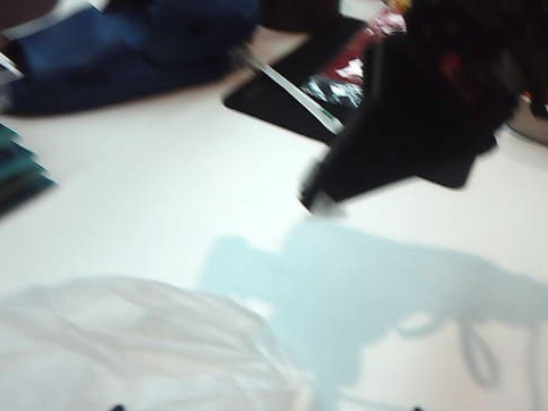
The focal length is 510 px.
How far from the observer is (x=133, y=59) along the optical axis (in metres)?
0.555

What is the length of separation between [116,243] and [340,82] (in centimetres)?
35.8

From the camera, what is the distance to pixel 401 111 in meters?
0.212

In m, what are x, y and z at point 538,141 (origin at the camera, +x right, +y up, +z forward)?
(0.305, 0.074, 0.578)

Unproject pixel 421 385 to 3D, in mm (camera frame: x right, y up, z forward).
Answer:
(97, -119, 332)

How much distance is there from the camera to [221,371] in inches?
13.17

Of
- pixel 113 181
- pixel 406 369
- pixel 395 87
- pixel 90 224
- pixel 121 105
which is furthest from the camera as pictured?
pixel 121 105

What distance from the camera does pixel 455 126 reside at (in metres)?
0.212

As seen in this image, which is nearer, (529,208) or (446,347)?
(446,347)

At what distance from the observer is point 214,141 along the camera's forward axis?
534 mm

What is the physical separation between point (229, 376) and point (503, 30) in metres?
0.253

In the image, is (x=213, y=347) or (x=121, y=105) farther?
(x=121, y=105)

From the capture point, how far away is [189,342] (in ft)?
1.149

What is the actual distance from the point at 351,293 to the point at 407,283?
48mm

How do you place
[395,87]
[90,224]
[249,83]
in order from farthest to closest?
1. [249,83]
2. [90,224]
3. [395,87]

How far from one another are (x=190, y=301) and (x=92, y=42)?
312mm

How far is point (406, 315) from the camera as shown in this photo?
377 millimetres

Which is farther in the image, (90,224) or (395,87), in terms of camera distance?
(90,224)

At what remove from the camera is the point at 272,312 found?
0.372 meters

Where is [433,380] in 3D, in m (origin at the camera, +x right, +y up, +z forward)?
(0.107, -0.118, 0.335)

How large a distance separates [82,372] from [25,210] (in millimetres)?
171

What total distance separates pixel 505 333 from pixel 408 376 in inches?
3.51

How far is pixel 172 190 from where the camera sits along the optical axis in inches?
18.57
